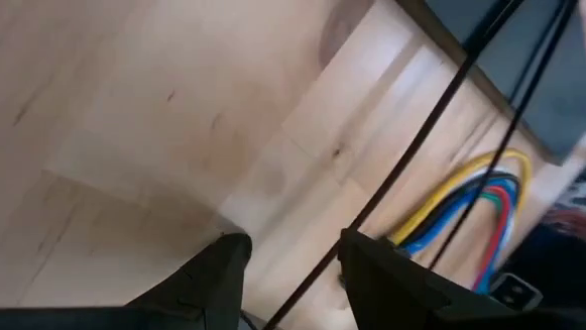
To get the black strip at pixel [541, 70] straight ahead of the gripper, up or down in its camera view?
up
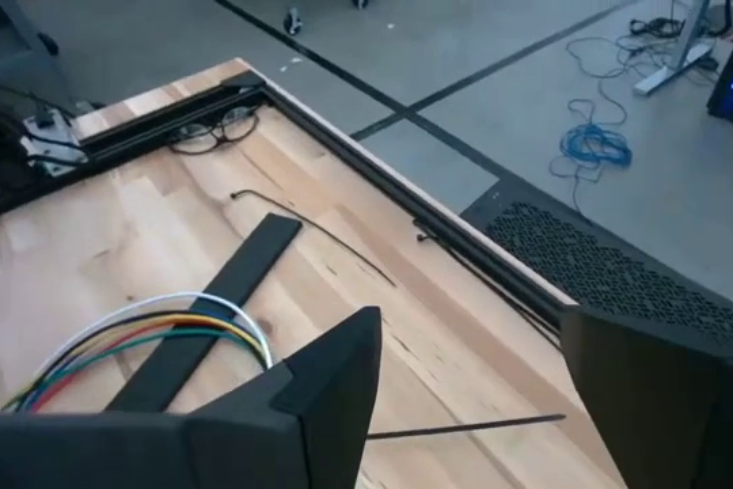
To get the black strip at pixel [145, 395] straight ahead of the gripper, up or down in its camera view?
down
